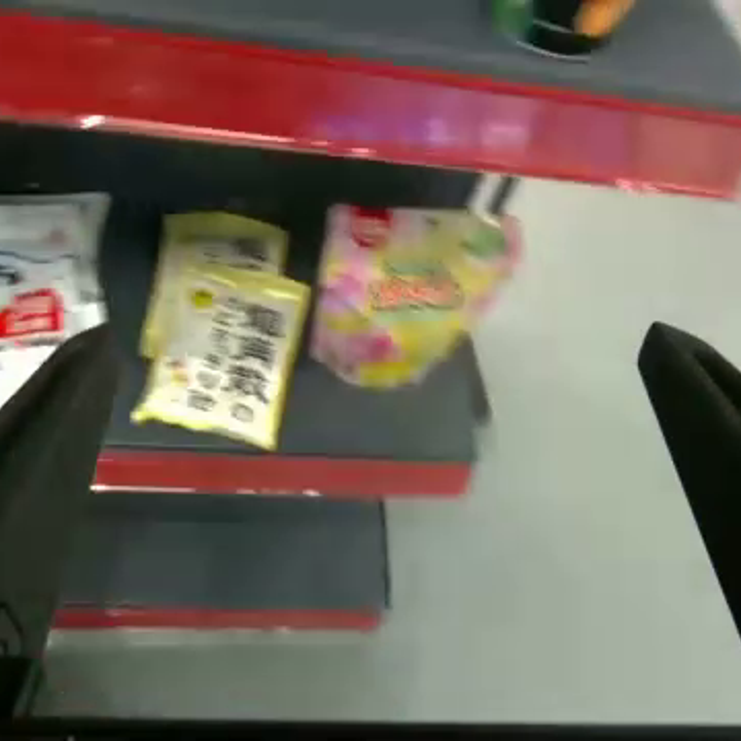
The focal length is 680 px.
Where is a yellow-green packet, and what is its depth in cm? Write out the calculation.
Location: (412, 289)
Endpoints: (319, 288), (481, 306)
Size in pixels = √((481 - 319)² + (306 - 288)²) = 163 px
True size ≈ 15.4 cm
Distance = focal length · true size / size in pixels = 680 · 15.4 / 163 = 64.2 cm
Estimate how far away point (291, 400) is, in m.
0.68
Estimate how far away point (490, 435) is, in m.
1.29
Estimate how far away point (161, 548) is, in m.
0.98
